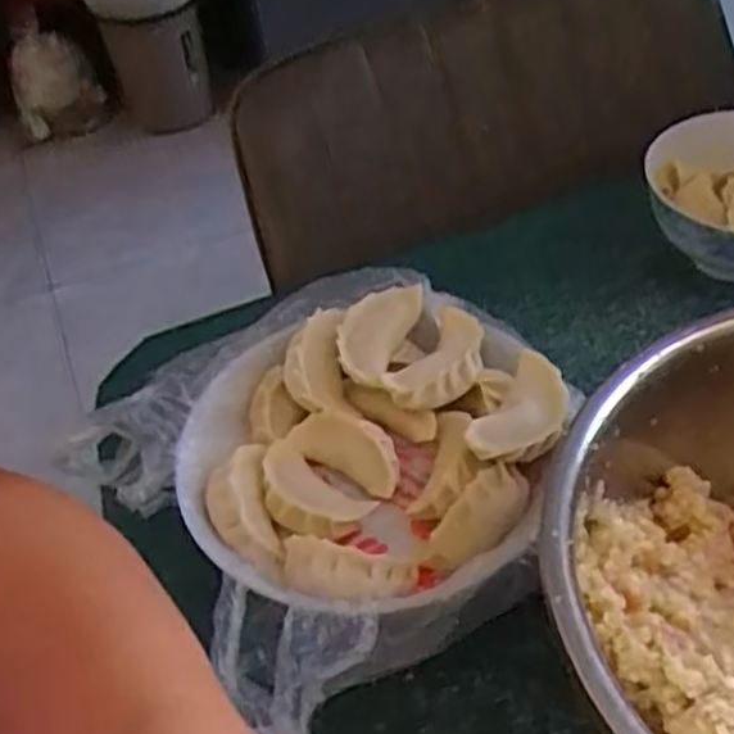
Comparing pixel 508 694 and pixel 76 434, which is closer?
pixel 508 694

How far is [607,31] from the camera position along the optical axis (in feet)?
2.829

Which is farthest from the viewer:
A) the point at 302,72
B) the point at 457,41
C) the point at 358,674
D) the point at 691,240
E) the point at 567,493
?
the point at 457,41

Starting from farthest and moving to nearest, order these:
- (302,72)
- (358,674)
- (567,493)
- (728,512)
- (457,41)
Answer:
(457,41), (302,72), (728,512), (358,674), (567,493)

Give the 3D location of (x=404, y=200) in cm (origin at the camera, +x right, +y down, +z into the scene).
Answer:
(3.5, -15.1, 85.3)

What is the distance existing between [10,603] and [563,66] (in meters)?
0.742

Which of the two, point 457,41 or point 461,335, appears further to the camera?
point 457,41

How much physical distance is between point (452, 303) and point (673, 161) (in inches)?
7.34

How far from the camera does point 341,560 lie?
405 millimetres

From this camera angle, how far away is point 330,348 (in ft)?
1.610

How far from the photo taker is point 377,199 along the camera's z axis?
819 millimetres

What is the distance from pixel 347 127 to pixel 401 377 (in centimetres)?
29.4

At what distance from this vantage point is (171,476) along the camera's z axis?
0.448 m

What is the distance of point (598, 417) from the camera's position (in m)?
0.363

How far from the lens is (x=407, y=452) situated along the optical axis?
47.6 cm

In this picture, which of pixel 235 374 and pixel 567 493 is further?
pixel 235 374

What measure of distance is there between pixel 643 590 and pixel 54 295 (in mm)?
1775

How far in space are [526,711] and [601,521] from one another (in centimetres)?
9.1

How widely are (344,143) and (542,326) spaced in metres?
0.245

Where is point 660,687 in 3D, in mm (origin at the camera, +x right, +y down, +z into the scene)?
(101, 110, 309)

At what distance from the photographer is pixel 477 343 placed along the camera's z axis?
0.488 m

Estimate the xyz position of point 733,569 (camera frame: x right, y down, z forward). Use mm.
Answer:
(162, 89, 397)

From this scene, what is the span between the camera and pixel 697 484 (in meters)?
0.401
